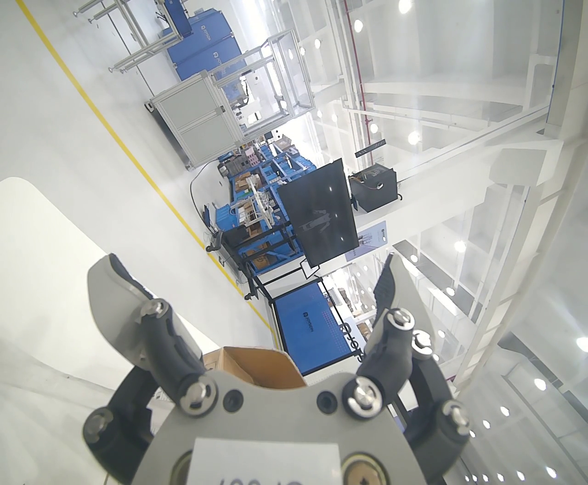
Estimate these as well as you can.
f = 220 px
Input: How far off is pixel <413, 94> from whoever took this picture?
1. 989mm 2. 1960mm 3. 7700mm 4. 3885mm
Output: 4. 3885mm
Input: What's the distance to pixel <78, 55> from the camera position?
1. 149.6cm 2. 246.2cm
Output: 1. 149.6cm
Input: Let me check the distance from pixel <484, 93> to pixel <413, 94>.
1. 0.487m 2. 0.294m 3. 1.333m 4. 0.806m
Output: 3. 1.333m
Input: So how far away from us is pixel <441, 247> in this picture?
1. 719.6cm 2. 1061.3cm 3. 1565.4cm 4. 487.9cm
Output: 4. 487.9cm
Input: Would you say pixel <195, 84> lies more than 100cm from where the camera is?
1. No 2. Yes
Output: 2. Yes
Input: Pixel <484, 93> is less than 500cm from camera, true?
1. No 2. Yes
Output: 2. Yes
